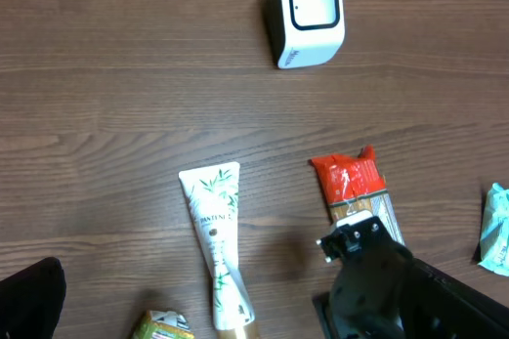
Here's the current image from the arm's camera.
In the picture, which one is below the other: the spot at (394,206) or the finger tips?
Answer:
the finger tips
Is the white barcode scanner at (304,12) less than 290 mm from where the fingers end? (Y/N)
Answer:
N
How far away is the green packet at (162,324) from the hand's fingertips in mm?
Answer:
282 mm
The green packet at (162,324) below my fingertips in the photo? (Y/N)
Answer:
Y
